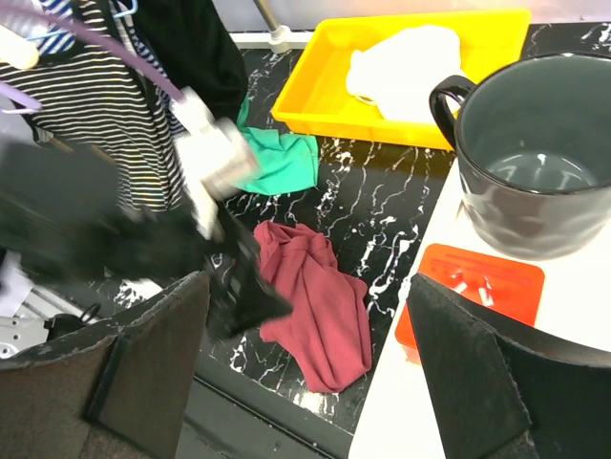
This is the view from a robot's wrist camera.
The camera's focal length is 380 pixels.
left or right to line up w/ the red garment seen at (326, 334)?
right
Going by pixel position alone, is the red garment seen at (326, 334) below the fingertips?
yes
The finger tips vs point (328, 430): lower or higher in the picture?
higher
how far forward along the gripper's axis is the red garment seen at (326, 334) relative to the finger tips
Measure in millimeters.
123 millimeters
